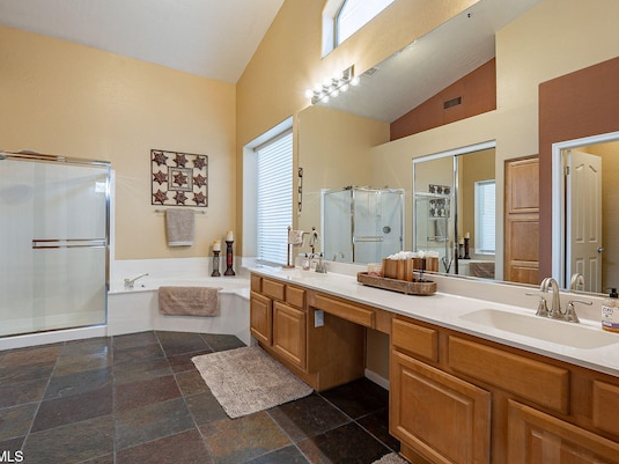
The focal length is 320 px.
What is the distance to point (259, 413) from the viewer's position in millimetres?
1950

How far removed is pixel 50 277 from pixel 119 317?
98 cm

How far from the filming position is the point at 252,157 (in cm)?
449

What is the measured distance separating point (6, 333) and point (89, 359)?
101 centimetres

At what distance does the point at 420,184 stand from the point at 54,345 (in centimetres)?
353

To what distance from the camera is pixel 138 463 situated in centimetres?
154

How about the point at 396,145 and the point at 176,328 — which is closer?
the point at 396,145

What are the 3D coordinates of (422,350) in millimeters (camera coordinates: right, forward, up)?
(470, 1344, -489)

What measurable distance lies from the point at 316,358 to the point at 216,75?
392 centimetres

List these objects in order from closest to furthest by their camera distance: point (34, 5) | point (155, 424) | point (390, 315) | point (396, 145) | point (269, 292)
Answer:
point (390, 315)
point (155, 424)
point (396, 145)
point (269, 292)
point (34, 5)

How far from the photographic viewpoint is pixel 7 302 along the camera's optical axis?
3.36 metres

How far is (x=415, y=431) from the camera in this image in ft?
4.59

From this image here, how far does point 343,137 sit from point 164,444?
2364mm

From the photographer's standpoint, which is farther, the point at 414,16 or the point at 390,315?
the point at 414,16

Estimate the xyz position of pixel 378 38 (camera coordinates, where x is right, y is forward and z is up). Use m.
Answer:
(0.50, 2.35, 1.40)

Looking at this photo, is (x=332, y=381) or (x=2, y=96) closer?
(x=332, y=381)

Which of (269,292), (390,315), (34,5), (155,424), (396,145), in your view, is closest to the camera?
(390,315)

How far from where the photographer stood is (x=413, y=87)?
213 centimetres

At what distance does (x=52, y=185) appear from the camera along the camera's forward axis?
11.7 feet

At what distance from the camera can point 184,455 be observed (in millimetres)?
1594

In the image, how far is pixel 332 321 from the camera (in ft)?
7.48

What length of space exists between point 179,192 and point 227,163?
0.77 metres

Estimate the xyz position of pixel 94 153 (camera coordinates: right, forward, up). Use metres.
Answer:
(-2.50, 3.78, 0.91)
